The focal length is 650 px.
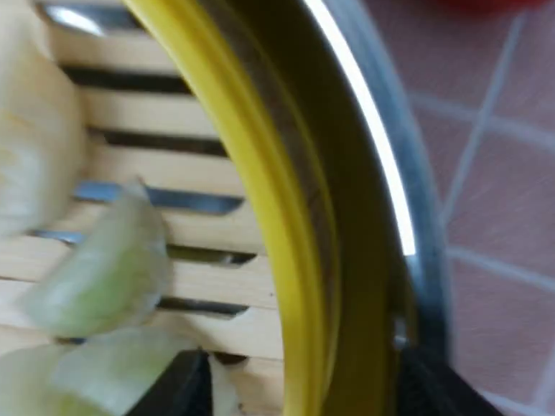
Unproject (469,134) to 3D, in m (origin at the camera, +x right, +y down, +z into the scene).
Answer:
(0.058, -0.022, 0.198)

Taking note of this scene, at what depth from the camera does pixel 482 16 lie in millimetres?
192

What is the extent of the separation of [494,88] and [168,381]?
139 millimetres

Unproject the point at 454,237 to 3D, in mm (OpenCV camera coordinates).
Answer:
(55, 9, 201)

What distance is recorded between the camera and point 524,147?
197mm

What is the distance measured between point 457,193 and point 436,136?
0.061 ft

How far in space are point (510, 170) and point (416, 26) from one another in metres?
0.052

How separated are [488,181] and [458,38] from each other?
44 mm

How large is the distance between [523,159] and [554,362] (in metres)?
0.064

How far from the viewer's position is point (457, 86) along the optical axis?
0.197 meters

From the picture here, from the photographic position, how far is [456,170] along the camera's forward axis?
199 millimetres

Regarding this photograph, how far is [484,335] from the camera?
203 millimetres

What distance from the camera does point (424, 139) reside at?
0.200 m

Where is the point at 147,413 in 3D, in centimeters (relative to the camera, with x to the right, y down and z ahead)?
(-1.8, 2.9, 9.1)

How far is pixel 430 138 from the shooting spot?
0.199 m

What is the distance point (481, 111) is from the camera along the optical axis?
0.197m

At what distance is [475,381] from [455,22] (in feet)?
0.362

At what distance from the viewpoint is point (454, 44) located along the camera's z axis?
19.5 centimetres
